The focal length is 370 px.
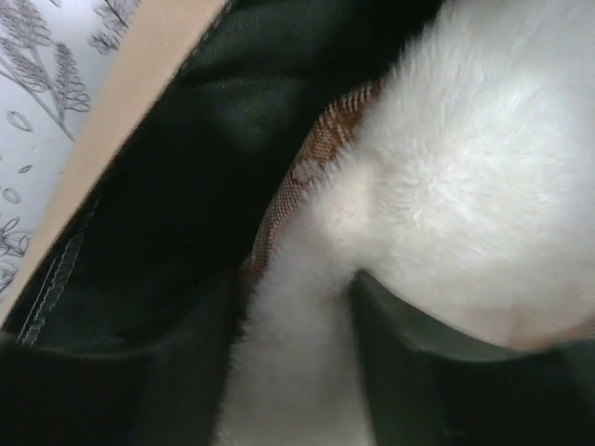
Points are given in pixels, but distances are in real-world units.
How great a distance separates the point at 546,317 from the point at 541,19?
11.1 centimetres

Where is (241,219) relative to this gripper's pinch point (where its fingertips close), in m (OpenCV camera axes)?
(-0.022, -0.022, 0.003)

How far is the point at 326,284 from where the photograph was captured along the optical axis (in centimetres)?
13.4

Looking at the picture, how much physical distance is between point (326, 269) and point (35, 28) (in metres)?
0.112

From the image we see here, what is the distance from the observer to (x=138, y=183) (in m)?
0.128

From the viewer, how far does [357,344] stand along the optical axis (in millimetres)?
127

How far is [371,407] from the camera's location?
0.341ft

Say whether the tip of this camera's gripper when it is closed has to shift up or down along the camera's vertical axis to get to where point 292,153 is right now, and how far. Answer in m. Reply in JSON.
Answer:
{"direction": "up", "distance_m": 0.049}

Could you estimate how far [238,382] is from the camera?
0.436ft

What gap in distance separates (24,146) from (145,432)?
0.304 ft

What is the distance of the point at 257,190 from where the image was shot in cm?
15.0

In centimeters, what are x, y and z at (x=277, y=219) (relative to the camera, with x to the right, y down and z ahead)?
(-0.8, -0.3, 14.1)

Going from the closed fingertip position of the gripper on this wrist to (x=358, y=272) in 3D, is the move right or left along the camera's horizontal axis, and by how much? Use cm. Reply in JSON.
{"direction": "right", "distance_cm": 2.3}

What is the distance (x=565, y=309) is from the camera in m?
0.145

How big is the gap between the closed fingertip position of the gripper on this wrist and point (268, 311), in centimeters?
2.1

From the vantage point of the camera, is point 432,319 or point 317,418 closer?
point 432,319

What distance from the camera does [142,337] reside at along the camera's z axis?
0.248ft

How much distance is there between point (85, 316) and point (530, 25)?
189 millimetres

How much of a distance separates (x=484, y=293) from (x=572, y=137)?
0.065 m

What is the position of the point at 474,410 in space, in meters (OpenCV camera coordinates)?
(0.025, 0.026, 0.050)

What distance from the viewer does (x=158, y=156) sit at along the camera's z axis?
5.00 inches

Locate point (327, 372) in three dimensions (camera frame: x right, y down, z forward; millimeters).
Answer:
(11, 54, 136)

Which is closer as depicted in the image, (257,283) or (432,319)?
(432,319)

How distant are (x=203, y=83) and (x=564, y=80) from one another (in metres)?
0.124
